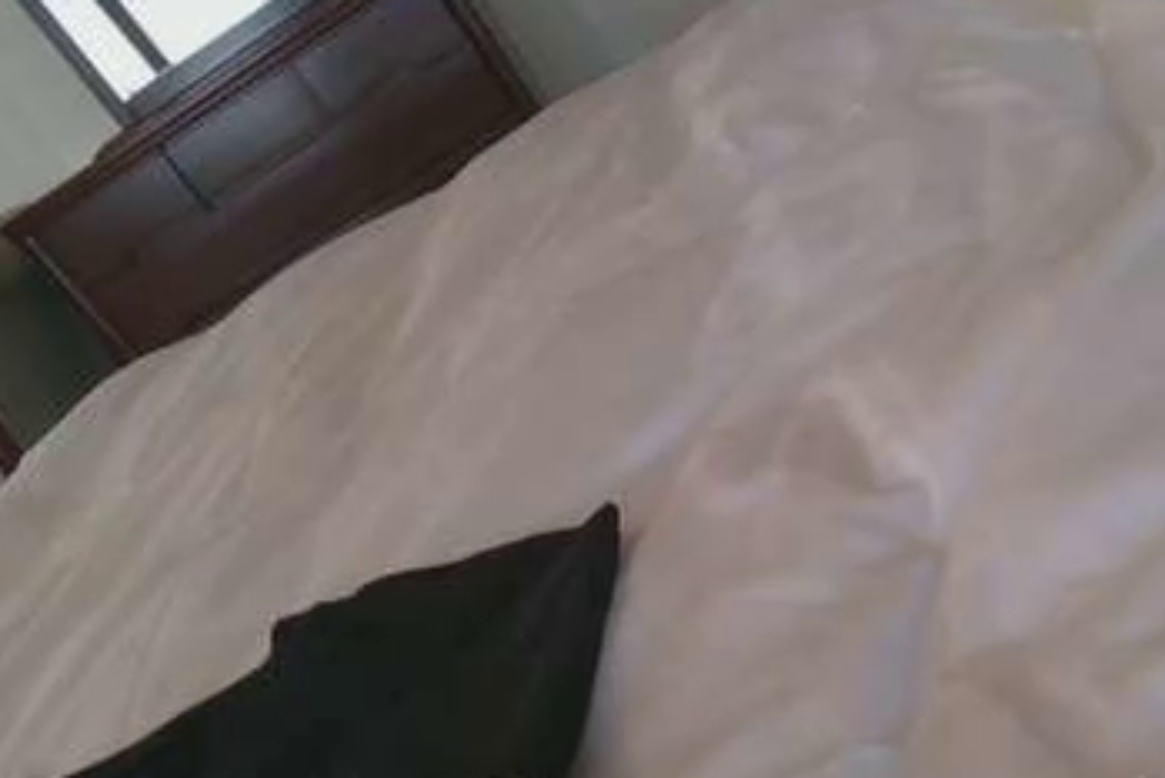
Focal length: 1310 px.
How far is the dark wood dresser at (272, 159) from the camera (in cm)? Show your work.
Physical size: about 115.6 cm
Opposite edges: (67, 290), (486, 23)
Size in the image = sqrt((486 - 67)^2 + (290 - 23)^2) = 497 px
Depth = focal length * physical size / size in the image = 1310 * 115.6 / 497 = 304.7 cm
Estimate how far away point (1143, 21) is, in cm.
70.7
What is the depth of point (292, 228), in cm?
303.5
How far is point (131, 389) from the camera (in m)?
1.51
